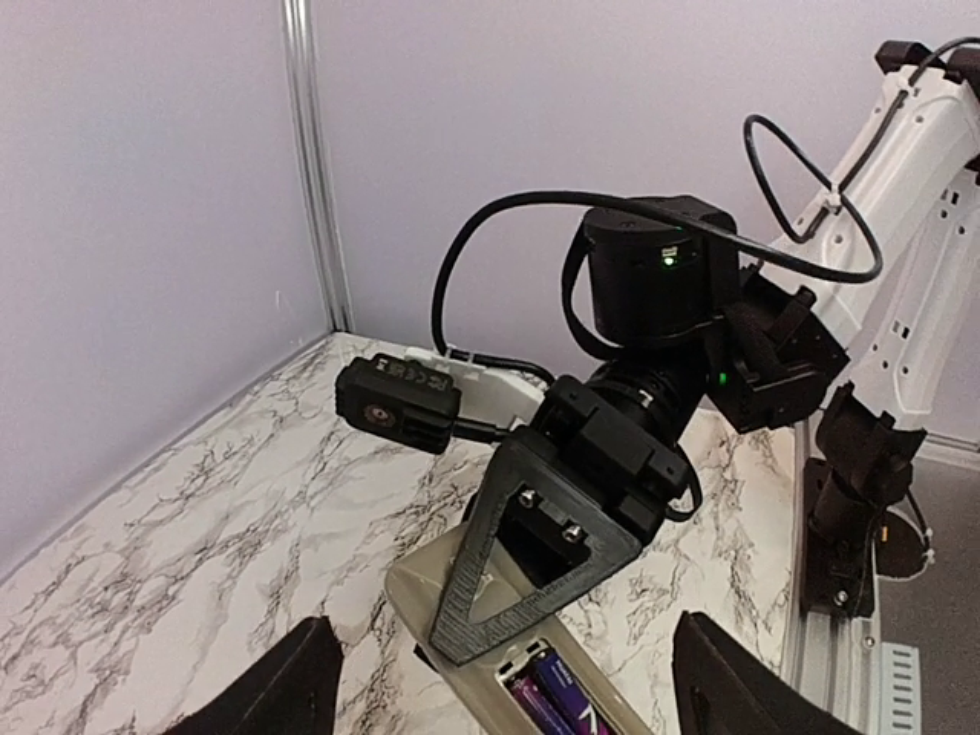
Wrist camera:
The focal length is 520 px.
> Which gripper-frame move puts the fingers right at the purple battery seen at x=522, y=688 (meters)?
0.007 to the right, then 0.079 down, then 0.039 forward
